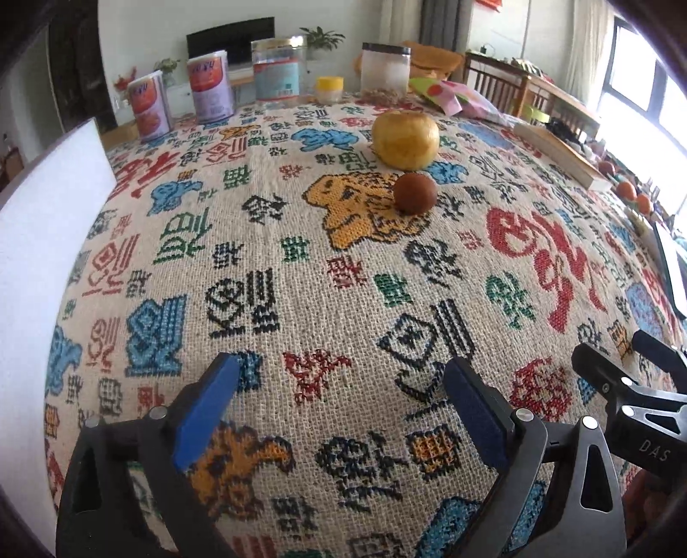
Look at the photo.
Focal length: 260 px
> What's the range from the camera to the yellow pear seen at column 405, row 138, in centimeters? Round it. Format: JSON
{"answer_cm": 19}
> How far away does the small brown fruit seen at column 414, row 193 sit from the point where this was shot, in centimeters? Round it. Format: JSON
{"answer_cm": 17}
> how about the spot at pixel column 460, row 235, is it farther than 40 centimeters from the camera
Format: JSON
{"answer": false}
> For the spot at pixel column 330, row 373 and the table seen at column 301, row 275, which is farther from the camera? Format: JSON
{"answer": "table seen at column 301, row 275"}
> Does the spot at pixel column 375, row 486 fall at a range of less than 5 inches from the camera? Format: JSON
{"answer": true}
